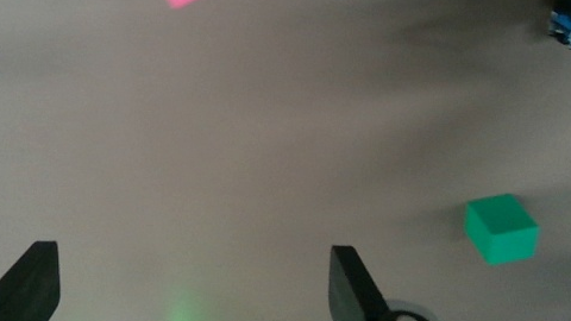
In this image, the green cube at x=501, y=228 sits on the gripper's right.
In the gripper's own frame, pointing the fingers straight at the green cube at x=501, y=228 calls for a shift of 303 millimetres right and 105 millimetres down.
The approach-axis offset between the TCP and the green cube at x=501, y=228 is 311 millimetres.
